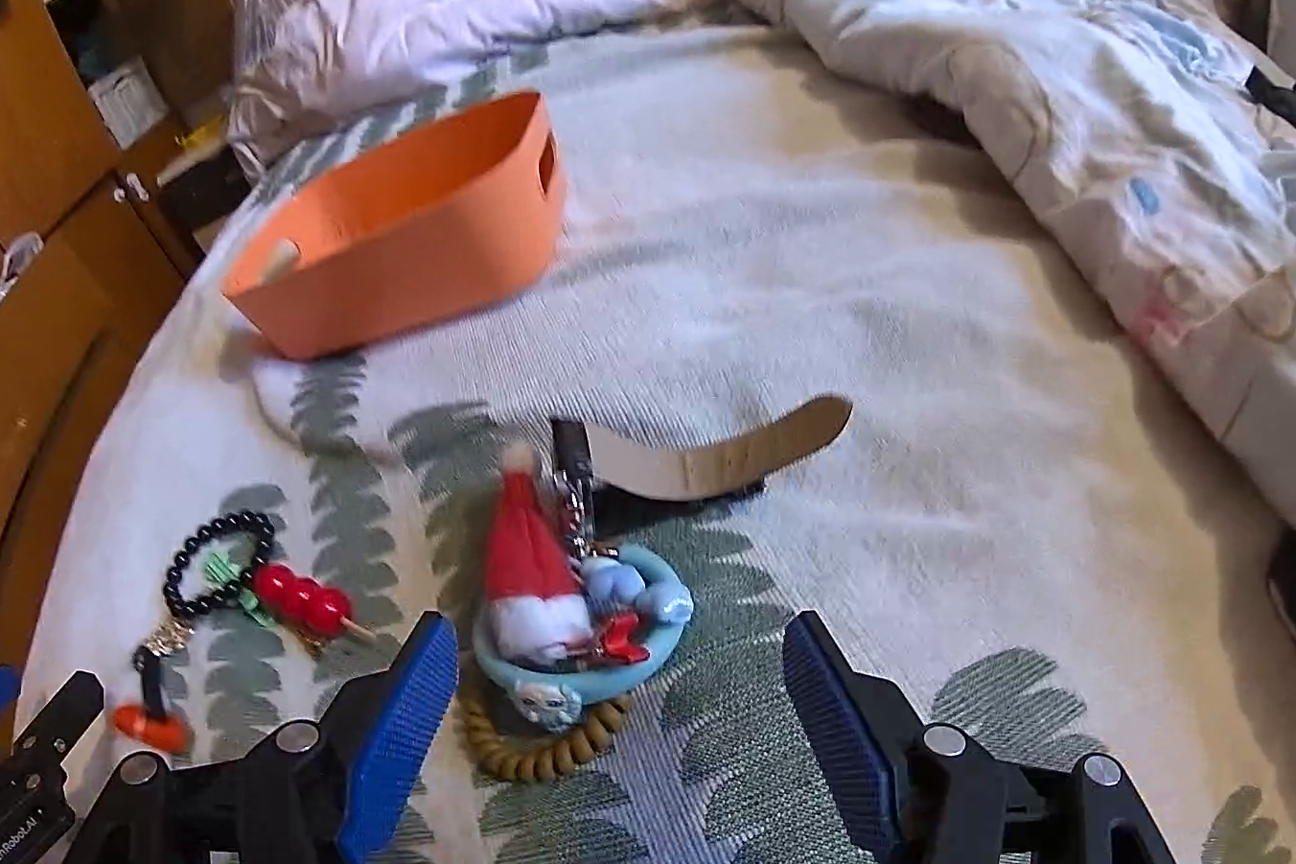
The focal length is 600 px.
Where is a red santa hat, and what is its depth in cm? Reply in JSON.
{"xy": [539, 615], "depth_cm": 15.3}
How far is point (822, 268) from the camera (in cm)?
24.6
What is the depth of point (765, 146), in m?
0.34
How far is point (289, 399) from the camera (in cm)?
28.1
